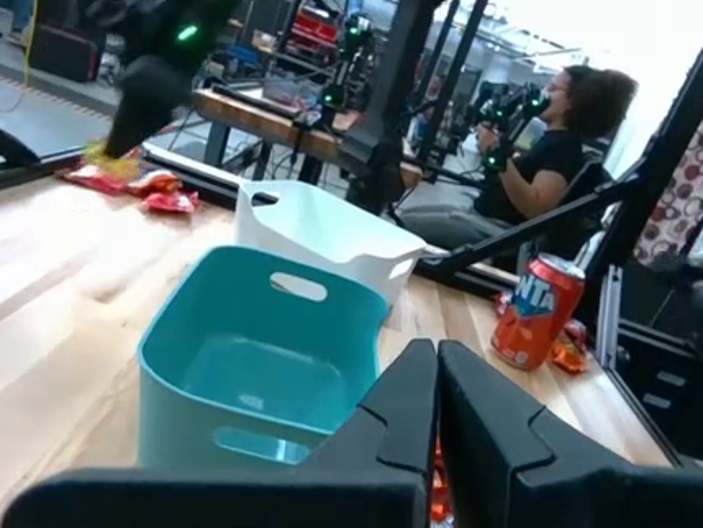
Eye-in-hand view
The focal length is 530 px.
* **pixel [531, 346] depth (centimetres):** 56.4
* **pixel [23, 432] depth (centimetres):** 30.1
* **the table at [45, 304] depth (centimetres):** 41.6
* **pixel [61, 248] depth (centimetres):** 50.4
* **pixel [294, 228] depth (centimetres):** 68.6
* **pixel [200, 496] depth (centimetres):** 3.5
